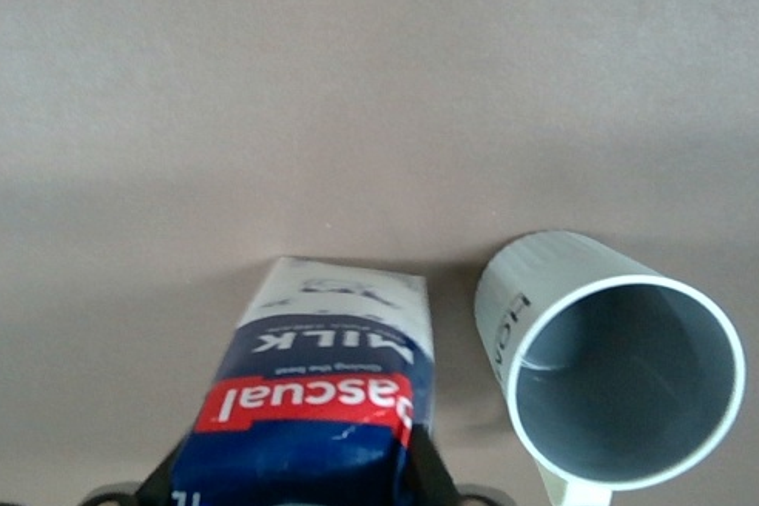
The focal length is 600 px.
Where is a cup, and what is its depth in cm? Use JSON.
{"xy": [620, 363], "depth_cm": 28.1}
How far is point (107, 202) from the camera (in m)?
0.304
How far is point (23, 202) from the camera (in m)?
0.306
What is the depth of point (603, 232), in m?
0.295
